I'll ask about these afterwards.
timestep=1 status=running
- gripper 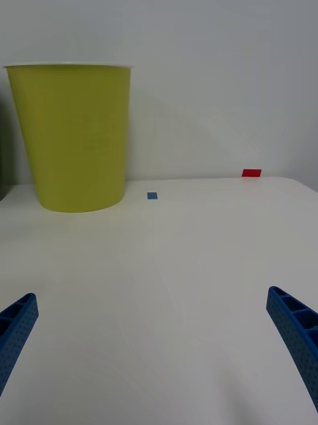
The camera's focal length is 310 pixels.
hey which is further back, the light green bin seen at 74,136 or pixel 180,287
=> light green bin seen at 74,136
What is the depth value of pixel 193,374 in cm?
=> 23.9
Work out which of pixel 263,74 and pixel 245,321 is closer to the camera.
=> pixel 245,321
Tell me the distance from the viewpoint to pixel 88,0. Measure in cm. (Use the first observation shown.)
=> 55.3
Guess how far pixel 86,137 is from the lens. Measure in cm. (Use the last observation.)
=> 47.5
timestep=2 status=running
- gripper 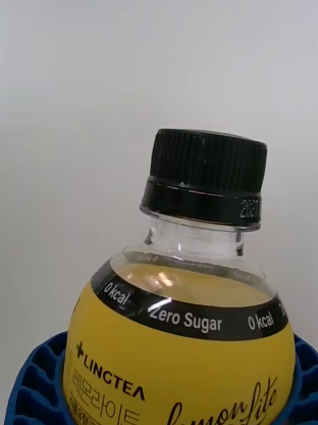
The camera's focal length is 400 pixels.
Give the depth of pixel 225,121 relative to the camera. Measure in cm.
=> 32.5
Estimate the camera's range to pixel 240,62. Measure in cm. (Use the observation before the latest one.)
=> 62.5
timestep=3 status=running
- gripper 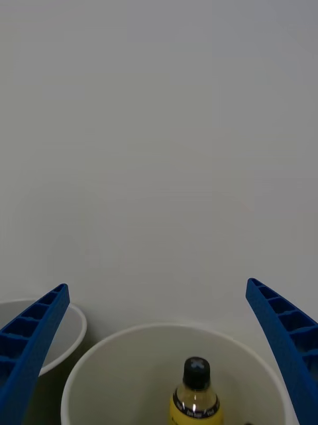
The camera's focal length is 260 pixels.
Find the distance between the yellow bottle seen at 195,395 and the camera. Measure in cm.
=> 24.9
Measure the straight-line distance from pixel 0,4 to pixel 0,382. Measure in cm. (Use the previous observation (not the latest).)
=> 28.7
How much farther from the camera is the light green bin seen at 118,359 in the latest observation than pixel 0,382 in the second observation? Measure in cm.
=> 7.4
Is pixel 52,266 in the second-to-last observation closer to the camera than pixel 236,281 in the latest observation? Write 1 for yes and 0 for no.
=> 1
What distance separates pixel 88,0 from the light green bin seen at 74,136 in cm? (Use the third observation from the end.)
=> 28.3
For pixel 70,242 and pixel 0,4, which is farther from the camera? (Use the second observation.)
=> pixel 0,4
